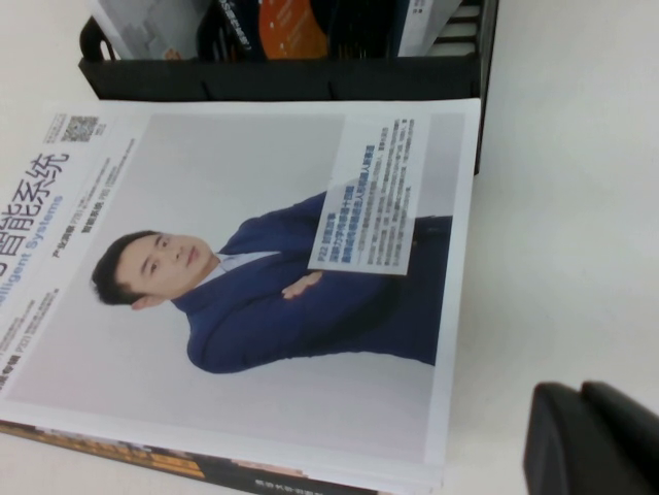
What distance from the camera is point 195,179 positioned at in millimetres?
370

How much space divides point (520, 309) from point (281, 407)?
0.154 meters

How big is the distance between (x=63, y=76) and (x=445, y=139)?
0.370 m

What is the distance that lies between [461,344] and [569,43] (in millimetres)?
262

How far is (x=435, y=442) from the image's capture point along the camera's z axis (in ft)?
0.838

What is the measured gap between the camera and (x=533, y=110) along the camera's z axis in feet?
1.434

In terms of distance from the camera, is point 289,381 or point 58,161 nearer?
point 289,381

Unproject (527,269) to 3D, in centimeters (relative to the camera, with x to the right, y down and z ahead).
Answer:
(11.7, 0.5, 36.7)

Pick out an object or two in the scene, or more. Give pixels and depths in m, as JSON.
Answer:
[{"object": "blue suit", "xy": [258, 279], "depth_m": 0.320}]

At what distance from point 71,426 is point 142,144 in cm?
18.2

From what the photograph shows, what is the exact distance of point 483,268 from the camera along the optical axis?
0.373m

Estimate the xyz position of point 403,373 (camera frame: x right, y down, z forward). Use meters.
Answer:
(0.033, 0.050, 0.276)

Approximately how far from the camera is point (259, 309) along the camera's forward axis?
30.9 centimetres

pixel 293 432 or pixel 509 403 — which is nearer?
pixel 293 432

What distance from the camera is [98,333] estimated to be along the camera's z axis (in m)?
0.318

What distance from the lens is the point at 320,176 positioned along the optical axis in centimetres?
35.2

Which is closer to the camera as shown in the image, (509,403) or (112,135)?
(509,403)

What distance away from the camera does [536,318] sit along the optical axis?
349 mm
